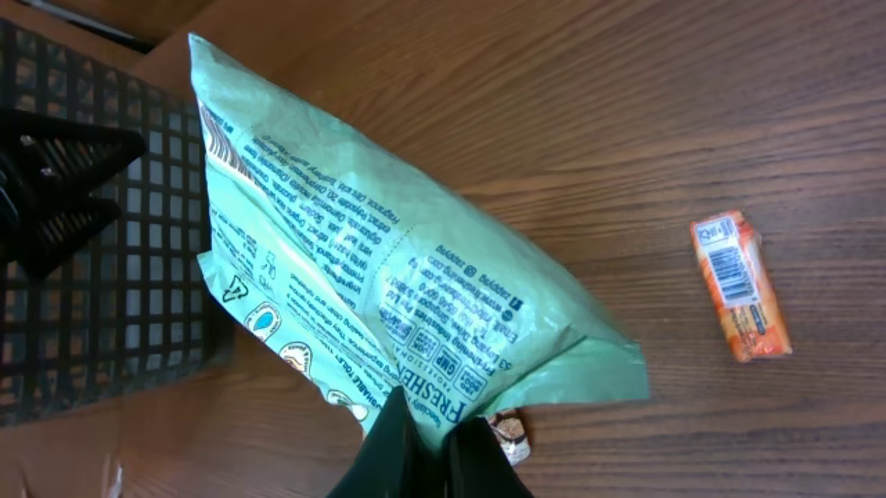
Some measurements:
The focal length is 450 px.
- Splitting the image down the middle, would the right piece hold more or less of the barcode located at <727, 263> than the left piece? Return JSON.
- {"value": "more"}
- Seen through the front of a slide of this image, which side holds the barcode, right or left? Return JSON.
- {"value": "right"}
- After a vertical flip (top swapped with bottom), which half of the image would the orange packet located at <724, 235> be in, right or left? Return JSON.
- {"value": "right"}
